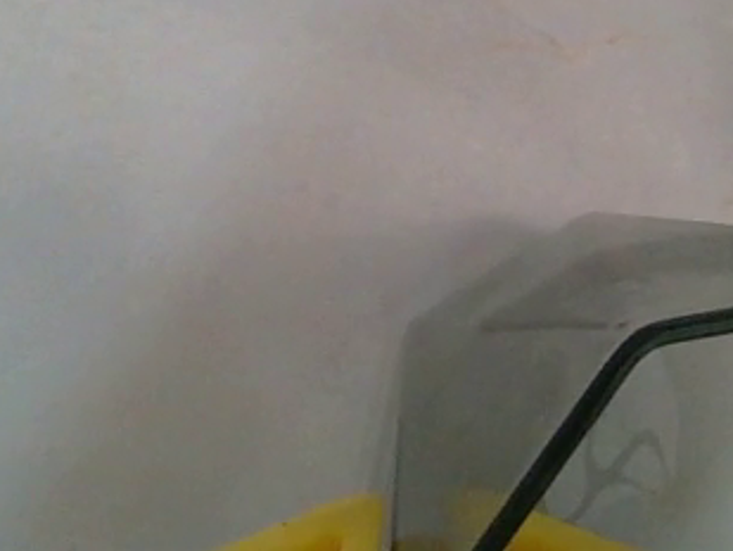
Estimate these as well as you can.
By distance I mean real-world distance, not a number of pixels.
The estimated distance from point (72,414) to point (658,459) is 10.9 centimetres.
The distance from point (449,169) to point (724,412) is 7.6 centimetres.
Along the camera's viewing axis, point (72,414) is 15.1 centimetres out.
